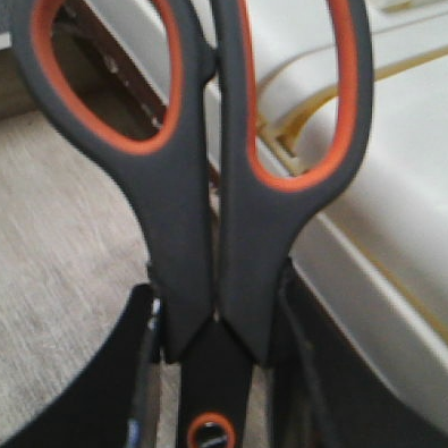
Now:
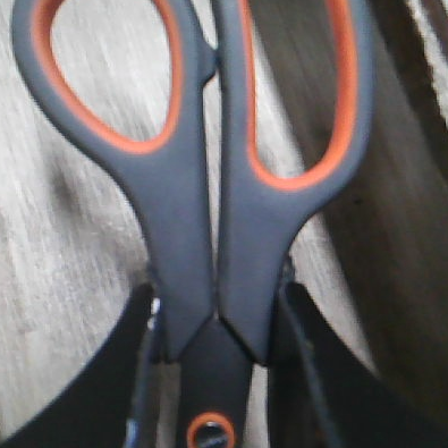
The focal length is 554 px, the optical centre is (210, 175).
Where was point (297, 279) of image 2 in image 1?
hidden
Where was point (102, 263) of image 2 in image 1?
[43, 379]
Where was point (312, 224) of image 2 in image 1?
hidden
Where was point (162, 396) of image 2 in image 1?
on the gripper
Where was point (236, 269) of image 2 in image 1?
moved
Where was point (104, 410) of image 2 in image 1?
on the gripper
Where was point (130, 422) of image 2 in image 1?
on the gripper
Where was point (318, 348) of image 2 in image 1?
on the gripper
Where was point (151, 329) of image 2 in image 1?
on the gripper
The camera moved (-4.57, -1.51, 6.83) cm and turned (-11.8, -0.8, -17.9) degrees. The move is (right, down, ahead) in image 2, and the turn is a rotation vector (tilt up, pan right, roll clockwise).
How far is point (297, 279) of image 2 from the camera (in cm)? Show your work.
Same point in image 1: hidden, so can't triangulate
Depth: about 18.0 cm
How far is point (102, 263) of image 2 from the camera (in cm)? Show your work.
Same point in image 1: (43, 379)
Lens distortion: small
Without the rotation = (43, 379) rotated by (11.8, 0.8, 17.9) degrees = (23, 202)
Disparity in x = 23 - 102 = -79 px
Pixels from centre = 23 - 210 = -187 px
Depth = (focal length * move right - pixels from centre * move ahead) / disparity = (554 * (-4.57) - (-187) * 6.83) / (-79) = (-2531.78 - (-1277.21)) / (-79) = -1254.57 / (-79) = 15.9 cm
